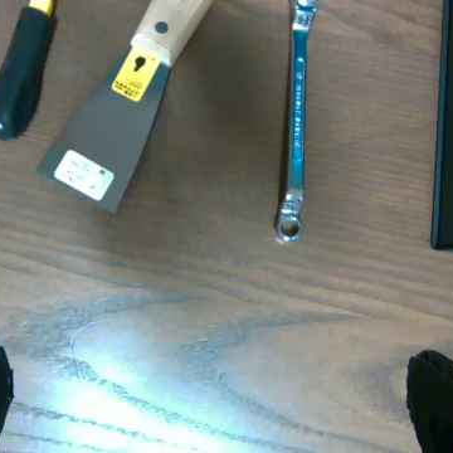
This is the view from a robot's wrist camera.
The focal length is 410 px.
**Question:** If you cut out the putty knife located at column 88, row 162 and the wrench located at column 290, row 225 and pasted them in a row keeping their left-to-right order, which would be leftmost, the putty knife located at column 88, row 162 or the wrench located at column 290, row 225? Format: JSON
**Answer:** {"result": "the putty knife"}

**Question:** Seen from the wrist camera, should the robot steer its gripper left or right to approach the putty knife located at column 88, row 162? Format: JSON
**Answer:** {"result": "left"}

